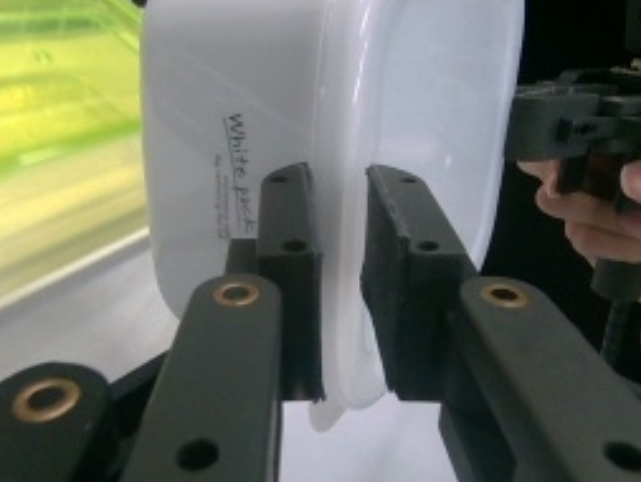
distance between the point at x=145, y=234 and the point at x=41, y=221 (millimeters)	43
distant one of the point at x=145, y=234, the point at x=221, y=31	point at x=145, y=234
the container at x=323, y=112 to the point at x=221, y=31 straight line (millimeters)	38
direct distance the point at x=429, y=452–the point at x=26, y=267 (millimeters)	410
the container at x=323, y=112 depth from viewpoint (millimeters)	110
the point at x=41, y=221-the point at x=429, y=452 closer to camera	point at x=41, y=221
depth reading for the point at x=209, y=300 (millimeters)	72
